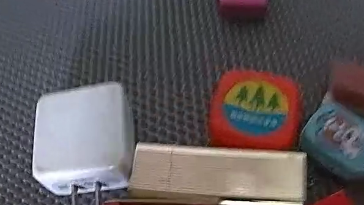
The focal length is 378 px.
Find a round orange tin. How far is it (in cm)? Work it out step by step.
Position in the image: (254, 108)
Edges: (209, 107), (301, 113)
Apparent span = √((301 - 209)² + (113 - 107)²) = 92 px
True span ≈ 4.8 cm
Distance = focal length · true span / apparent span = 378 · 4.8 / 92 = 19.7 cm
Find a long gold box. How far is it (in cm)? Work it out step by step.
Position in the image: (218, 173)
Edges: (132, 171), (306, 181)
Apparent span = √((306 - 132)² + (181 - 171)²) = 174 px
True span ≈ 8.2 cm
Distance = focal length · true span / apparent span = 378 · 8.2 / 174 = 17.8 cm
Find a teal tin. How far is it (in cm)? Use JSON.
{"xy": [343, 141], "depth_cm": 17.3}
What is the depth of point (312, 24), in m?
0.237
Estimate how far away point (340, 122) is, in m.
0.179
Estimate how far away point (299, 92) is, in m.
0.213
